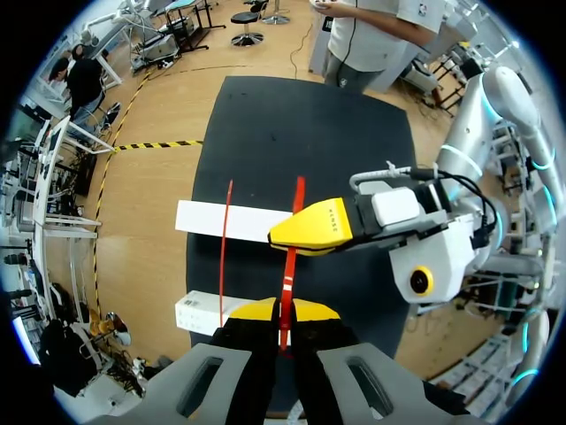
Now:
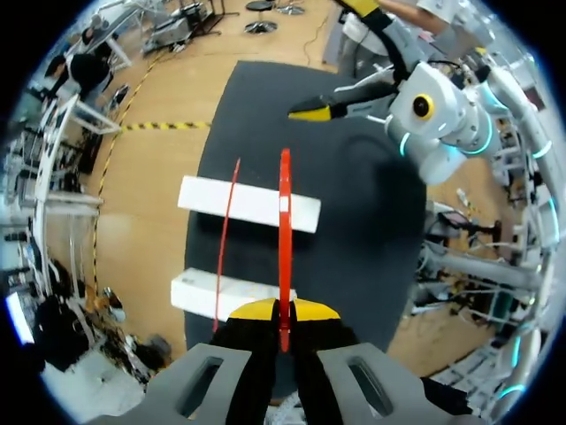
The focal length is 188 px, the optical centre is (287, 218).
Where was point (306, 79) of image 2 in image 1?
[294, 91]
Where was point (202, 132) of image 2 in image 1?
[195, 149]
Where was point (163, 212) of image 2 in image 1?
[161, 233]
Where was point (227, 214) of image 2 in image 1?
[224, 234]
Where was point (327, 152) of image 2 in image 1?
[320, 165]
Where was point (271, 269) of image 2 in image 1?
[272, 287]
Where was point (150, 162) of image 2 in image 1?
[145, 183]
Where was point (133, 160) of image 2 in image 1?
[128, 181]
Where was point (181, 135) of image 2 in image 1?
[174, 154]
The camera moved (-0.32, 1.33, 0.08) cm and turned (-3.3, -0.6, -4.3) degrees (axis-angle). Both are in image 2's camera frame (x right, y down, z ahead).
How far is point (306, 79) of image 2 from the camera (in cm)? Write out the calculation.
Match in image 1: (294, 91)
Lens distortion: too large to triangulate
Depth ≈ 46.9 cm
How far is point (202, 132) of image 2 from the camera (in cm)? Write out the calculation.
Match in image 1: (195, 149)
Lens distortion: too large to triangulate
Depth ≈ 118.8 cm
